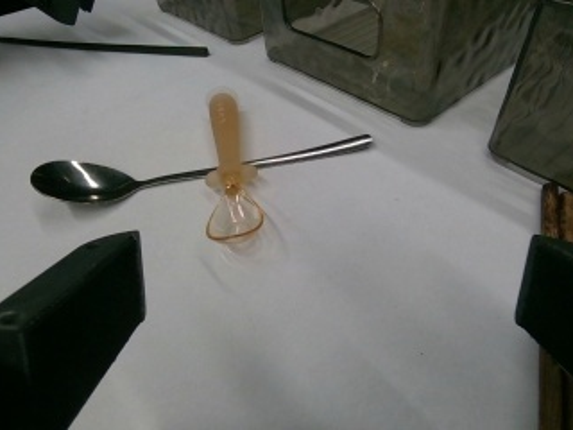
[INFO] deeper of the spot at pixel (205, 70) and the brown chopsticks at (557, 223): the spot at pixel (205, 70)
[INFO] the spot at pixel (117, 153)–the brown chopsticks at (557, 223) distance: 24.1 centimeters
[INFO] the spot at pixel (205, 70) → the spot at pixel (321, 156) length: 14.7 centimeters
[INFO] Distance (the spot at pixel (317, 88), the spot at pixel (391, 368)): 19.4 centimeters
